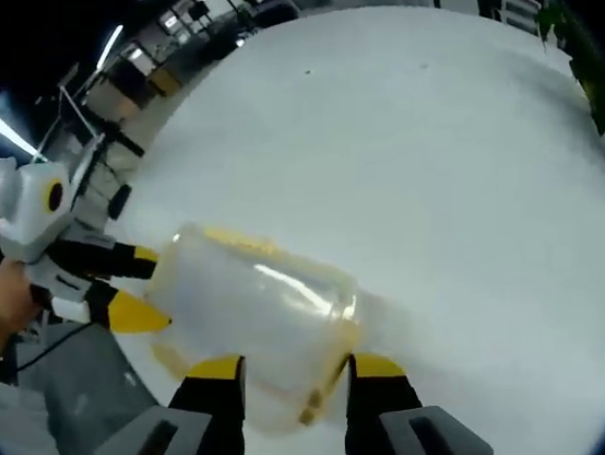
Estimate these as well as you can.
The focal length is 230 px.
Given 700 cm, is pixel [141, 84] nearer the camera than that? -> Yes.
